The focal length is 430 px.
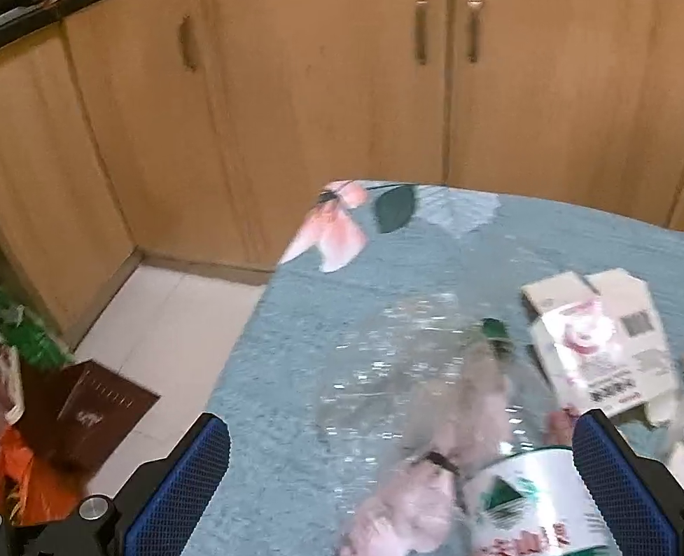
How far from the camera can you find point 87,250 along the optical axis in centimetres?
99.4

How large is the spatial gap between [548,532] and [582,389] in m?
0.126

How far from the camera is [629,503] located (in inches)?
2.62

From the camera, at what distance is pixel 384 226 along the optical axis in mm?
418

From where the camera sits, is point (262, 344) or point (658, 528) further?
point (262, 344)

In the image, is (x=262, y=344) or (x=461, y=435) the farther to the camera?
(x=262, y=344)

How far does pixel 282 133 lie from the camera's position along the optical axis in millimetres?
756

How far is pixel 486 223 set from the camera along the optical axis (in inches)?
16.06

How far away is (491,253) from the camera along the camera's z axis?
37.2cm

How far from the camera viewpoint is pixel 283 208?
2.880 ft

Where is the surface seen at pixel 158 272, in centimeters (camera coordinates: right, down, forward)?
(-53.9, -2.2, 117.9)

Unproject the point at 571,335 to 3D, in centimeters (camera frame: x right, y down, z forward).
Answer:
(15.6, 3.8, 26.3)

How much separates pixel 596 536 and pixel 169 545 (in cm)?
17.1

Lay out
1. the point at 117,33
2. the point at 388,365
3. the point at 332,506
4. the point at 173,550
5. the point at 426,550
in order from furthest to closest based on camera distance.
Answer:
the point at 117,33
the point at 388,365
the point at 332,506
the point at 426,550
the point at 173,550

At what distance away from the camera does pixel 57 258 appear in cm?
90.0

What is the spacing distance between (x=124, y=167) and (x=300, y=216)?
1.616ft

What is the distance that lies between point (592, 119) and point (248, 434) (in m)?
0.646

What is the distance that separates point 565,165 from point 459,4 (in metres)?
0.317

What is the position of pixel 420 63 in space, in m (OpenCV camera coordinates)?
(0.110, -0.330, 0.592)

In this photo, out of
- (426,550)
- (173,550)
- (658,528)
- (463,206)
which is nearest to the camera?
(658,528)

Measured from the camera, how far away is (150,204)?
3.320ft

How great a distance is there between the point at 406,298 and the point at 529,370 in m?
0.113

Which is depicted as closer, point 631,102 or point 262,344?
point 262,344
